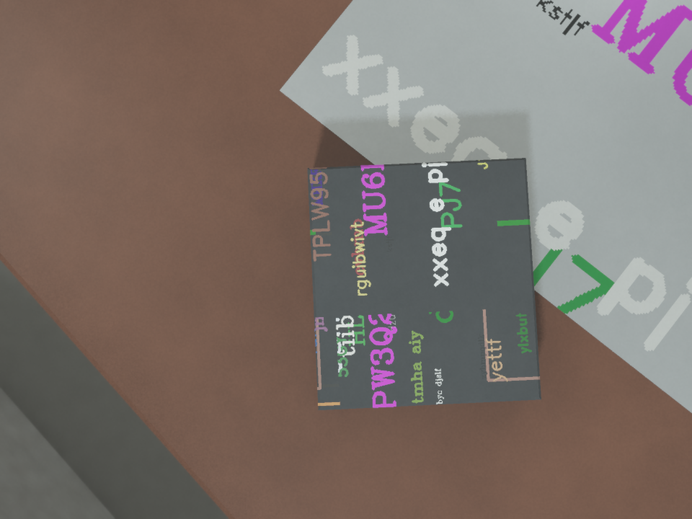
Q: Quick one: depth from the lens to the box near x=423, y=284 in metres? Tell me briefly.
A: Maybe 0.363m.
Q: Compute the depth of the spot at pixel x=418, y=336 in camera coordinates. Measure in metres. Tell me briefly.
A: The camera is 0.361m from the spot at pixel x=418, y=336.
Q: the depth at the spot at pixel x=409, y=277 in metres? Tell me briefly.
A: The depth is 0.363m.
